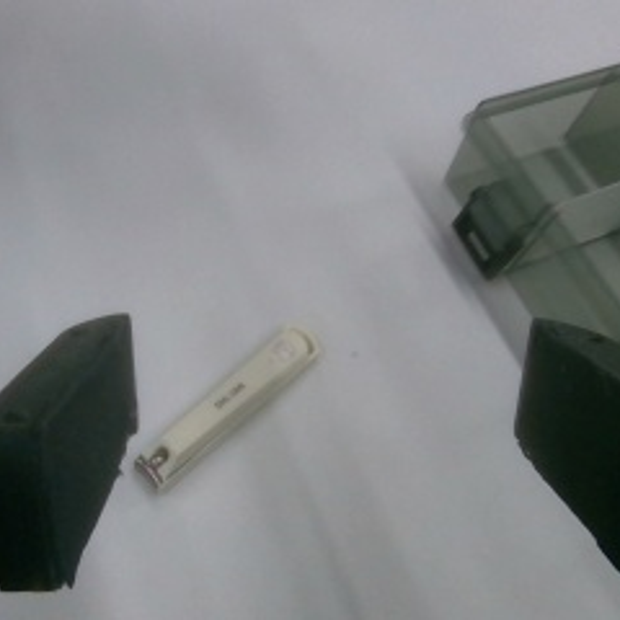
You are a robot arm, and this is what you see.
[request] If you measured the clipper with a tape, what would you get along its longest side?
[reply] I'd put the clipper at 2.8in.
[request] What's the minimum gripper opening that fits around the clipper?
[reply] 0.5in or so.
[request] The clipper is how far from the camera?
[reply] Depth: 6.8in.
